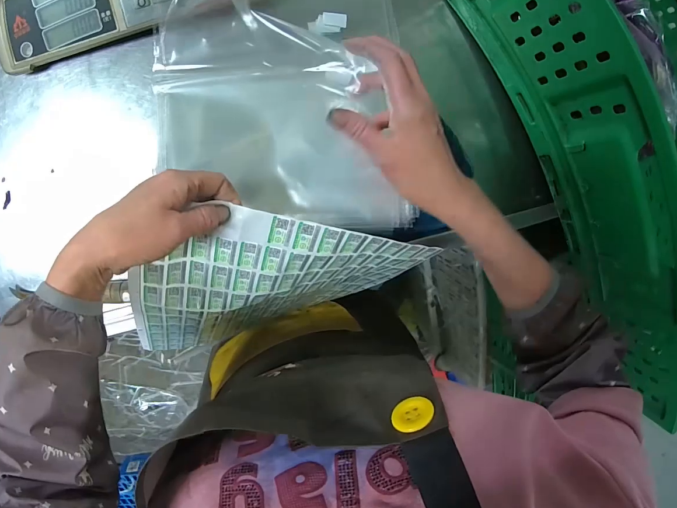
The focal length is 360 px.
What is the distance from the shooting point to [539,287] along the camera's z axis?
0.26m

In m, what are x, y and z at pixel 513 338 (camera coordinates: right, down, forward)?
(0.163, 0.072, 0.293)

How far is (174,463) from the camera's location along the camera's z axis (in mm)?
207

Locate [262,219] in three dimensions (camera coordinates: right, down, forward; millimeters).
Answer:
(-57, -27, 267)

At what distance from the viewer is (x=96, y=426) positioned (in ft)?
0.66

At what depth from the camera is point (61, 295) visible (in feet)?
0.56

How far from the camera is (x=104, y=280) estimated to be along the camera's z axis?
0.20m

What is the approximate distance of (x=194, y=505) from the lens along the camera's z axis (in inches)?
6.88

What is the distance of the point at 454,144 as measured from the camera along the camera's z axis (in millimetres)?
399

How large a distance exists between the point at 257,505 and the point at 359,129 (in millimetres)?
248

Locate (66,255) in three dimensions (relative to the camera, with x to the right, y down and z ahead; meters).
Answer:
(-0.167, -0.001, 0.175)

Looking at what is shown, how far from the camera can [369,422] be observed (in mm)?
181

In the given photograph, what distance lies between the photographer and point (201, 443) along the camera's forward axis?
22.1cm
